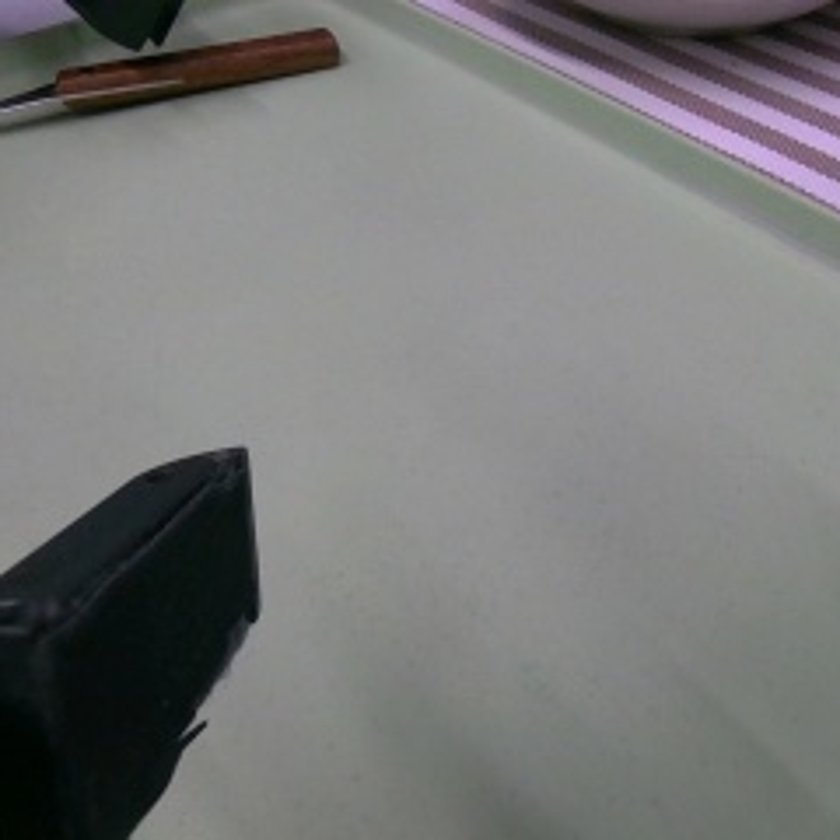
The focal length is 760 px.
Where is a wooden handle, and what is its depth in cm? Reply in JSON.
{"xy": [159, 78], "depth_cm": 27.3}
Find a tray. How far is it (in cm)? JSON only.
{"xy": [621, 411], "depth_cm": 17.4}
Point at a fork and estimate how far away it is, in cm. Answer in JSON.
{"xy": [106, 85], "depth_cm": 26.8}
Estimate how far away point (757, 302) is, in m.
0.194
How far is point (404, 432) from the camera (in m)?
0.172
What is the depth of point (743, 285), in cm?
19.9
